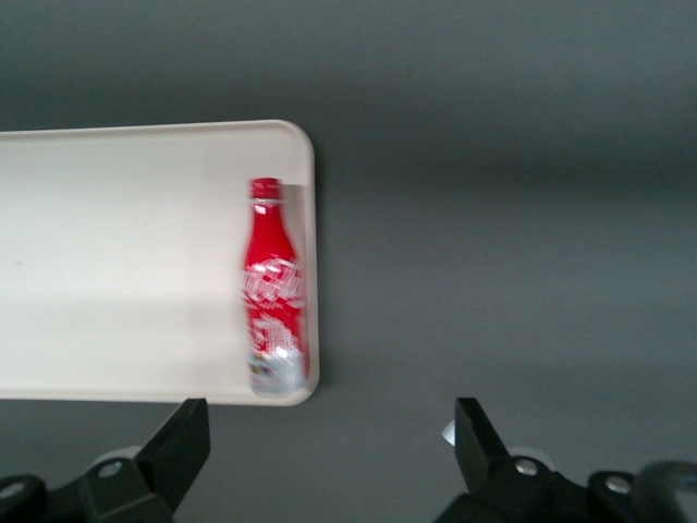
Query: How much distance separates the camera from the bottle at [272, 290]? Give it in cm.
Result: 36.0 centimetres
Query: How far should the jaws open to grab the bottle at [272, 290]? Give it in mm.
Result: 53 millimetres
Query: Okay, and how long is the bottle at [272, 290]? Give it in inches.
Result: 7.6 inches
